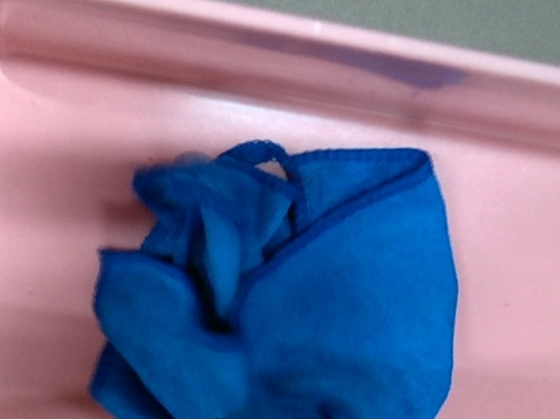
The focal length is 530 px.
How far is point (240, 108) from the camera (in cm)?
20.1
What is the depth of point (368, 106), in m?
0.198
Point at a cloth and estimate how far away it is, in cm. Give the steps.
Location: (277, 300)
Endpoints: (95, 301), (454, 321)
Size in the image = sqrt((454 - 95)^2 + (321 - 301)^2) = 360 px
True size ≈ 14.3 cm
Distance = focal length * true size / size in the image = 530 * 14.3 / 360 = 21.1 cm
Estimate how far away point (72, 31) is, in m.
0.141
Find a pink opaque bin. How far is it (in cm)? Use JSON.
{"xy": [22, 87], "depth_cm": 19.5}
